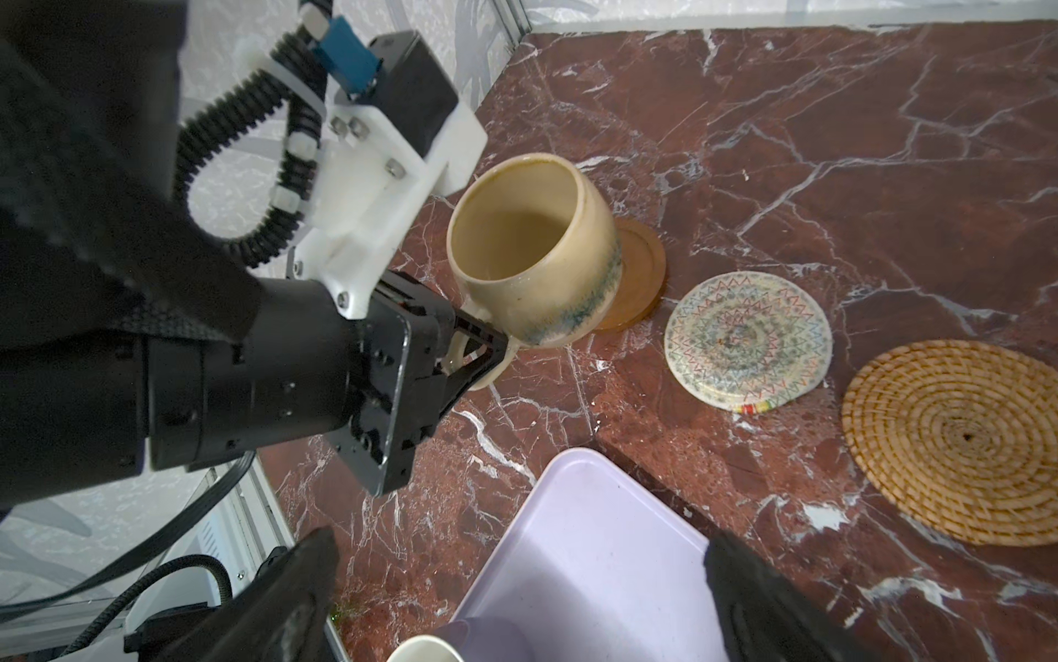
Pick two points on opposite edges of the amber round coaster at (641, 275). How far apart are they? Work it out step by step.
Physical size ≈ 9.6 cm
Edges: (625, 328), (645, 224)
Apparent size = √((645 - 625)² + (328 - 224)²) = 106 px
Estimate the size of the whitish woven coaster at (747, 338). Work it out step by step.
Physical size ≈ 10.3 cm
Edges: (716, 275), (777, 406)
Apparent size = √((777 - 716)² + (406 - 275)²) = 145 px
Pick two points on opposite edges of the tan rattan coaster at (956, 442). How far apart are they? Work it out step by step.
Physical size ≈ 10.6 cm
Edges: (949, 339), (949, 535)
Apparent size = 535 - 339 = 196 px
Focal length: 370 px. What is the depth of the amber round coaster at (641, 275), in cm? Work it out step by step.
Distance = focal length × physical size / apparent size = 370 × 9.6 / 106 = 33.5 cm
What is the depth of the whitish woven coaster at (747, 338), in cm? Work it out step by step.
Distance = focal length × physical size / apparent size = 370 × 10.3 / 145 = 26.3 cm
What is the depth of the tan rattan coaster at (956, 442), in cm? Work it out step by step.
Distance = focal length × physical size / apparent size = 370 × 10.6 / 196 = 20.0 cm
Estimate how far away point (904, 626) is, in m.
0.20
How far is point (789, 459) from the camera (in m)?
0.25
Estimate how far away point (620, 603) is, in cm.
26.4
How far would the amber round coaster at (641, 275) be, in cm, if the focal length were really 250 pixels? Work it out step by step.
Distance = focal length × physical size / apparent size = 250 × 9.6 / 106 = 22.6 cm
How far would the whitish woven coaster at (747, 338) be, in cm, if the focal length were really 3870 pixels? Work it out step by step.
Distance = focal length × physical size / apparent size = 3870 × 10.3 / 145 = 274.9 cm
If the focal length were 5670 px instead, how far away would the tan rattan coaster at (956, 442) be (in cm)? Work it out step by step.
Distance = focal length × physical size / apparent size = 5670 × 10.6 / 196 = 306.6 cm
